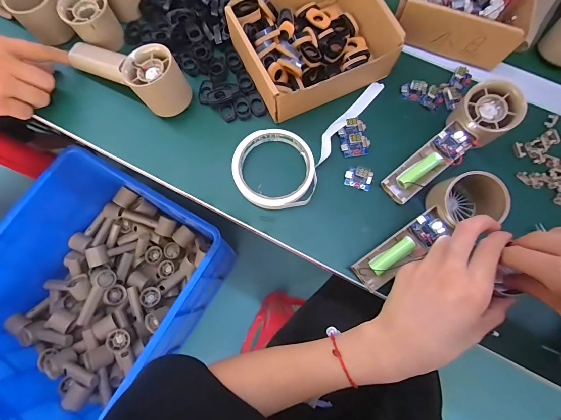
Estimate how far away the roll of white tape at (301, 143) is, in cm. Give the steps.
Endpoints: (236, 148), (384, 87)
Actual size ≈ 18.9 cm
Size in the image = √((384 − 236)² + (148 − 87)²) = 160 px
Focal length ≈ 300 px
Depth = focal length × actual size ÷ size in the image = 300 × 18.9 ÷ 160 = 35.4 cm
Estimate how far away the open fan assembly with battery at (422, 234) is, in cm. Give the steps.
Endpoints: (351, 268), (505, 185)
Actual size ≈ 17.9 cm
Size in the image = √((505 − 351)² + (268 − 185)²) = 175 px
Depth = focal length × actual size ÷ size in the image = 300 × 17.9 ÷ 175 = 30.7 cm
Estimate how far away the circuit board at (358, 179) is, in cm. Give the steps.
Endpoints: (344, 173), (372, 181)
Actual size ≈ 3.3 cm
Size in the image = √((372 − 344)² + (181 − 173)²) = 29 px
Depth = focal length × actual size ÷ size in the image = 300 × 3.3 ÷ 29 = 34.1 cm
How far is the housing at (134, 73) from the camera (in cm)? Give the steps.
Endpoints: (76, 42), (188, 107)
Actual size ≈ 15.3 cm
Size in the image = √((188 − 76)² + (107 − 42)²) = 129 px
Depth = focal length × actual size ÷ size in the image = 300 × 15.3 ÷ 129 = 35.6 cm
